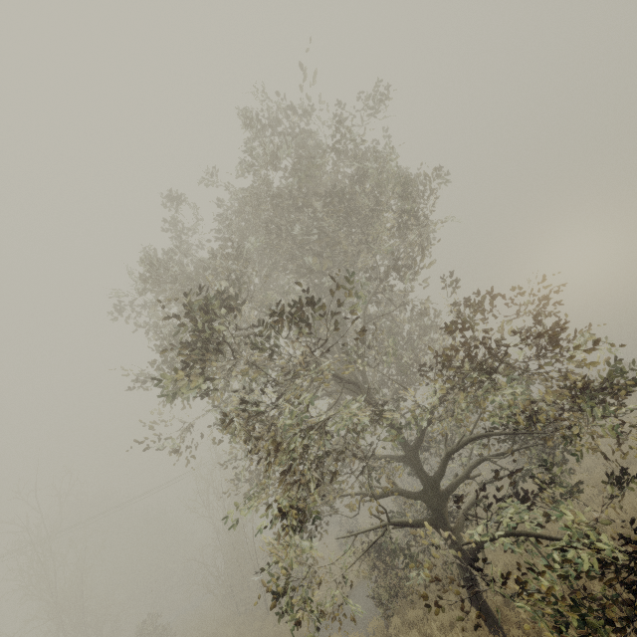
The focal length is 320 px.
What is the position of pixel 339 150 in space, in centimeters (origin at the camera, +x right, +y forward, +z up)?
(55, 812, 428)

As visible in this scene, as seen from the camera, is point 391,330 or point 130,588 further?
point 130,588

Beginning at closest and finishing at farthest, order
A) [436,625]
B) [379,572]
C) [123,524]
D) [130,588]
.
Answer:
[436,625], [379,572], [130,588], [123,524]

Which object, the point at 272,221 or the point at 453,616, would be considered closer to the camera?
the point at 272,221

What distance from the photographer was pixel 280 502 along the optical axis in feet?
16.1

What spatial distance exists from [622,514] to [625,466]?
4.63 meters

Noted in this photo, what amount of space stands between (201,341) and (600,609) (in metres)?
7.30

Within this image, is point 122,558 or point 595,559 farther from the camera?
point 122,558

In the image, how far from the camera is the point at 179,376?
445 cm

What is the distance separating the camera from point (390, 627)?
10430 millimetres

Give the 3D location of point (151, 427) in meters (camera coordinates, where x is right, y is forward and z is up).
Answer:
(-4.34, 8.30, -2.84)

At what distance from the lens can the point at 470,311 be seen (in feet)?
22.7

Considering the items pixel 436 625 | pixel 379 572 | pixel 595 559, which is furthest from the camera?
pixel 379 572

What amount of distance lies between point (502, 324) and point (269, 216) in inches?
279

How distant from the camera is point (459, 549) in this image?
800cm

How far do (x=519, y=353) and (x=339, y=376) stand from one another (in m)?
3.98

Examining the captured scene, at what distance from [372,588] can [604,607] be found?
8.71 metres

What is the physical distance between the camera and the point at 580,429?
240 inches

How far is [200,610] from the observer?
1145 inches
